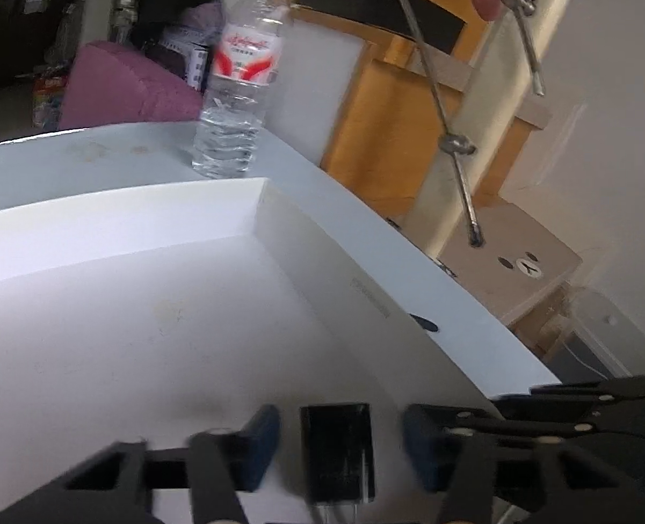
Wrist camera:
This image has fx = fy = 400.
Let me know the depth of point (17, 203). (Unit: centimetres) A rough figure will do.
around 27 cm
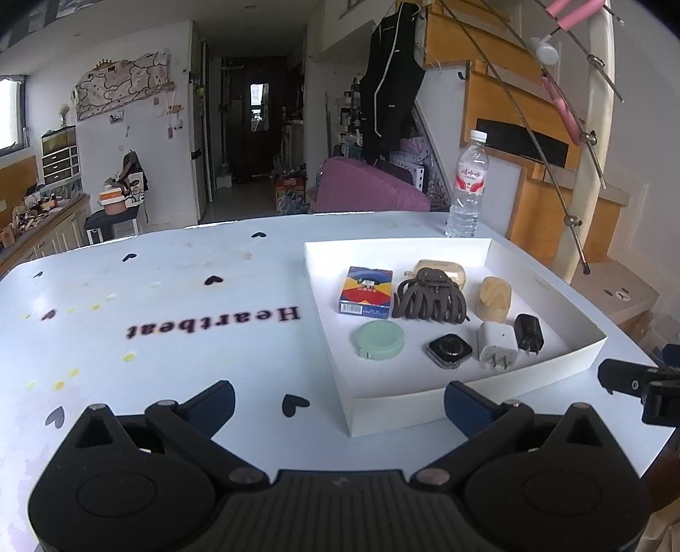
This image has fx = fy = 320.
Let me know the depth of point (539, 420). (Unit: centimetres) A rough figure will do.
around 8 cm
